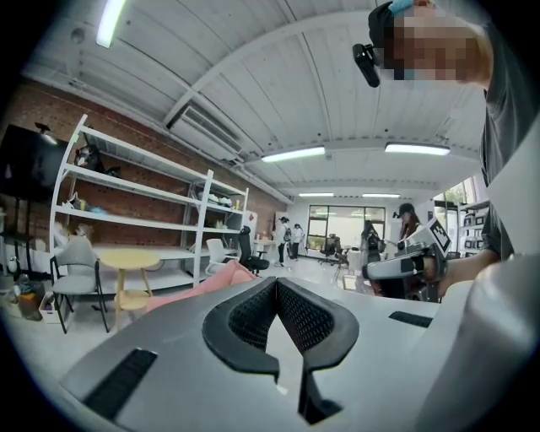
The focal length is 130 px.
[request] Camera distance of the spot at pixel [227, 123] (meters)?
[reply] approximately 1.924 m
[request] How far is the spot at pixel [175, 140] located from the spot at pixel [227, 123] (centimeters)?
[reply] approximately 104.7 cm
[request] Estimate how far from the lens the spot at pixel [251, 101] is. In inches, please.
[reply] approximately 57.5 in
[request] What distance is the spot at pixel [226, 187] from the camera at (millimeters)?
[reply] approximately 2327 mm
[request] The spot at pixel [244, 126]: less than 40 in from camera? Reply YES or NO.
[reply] NO
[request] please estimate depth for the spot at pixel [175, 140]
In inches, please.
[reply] approximately 72.3 in
